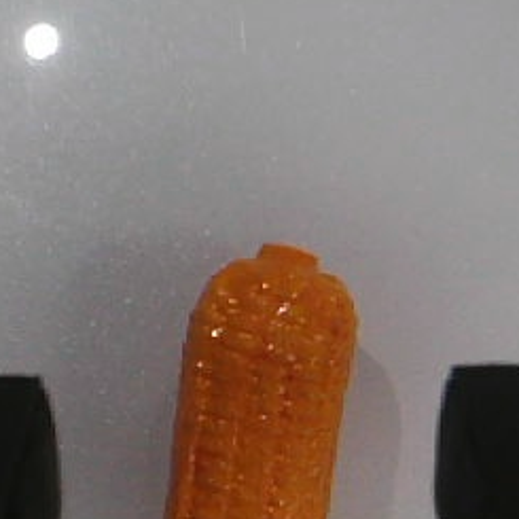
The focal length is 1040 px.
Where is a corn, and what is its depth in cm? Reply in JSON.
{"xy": [267, 350], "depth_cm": 27.0}
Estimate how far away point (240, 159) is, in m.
0.338
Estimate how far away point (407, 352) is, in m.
0.313
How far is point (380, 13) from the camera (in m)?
0.352
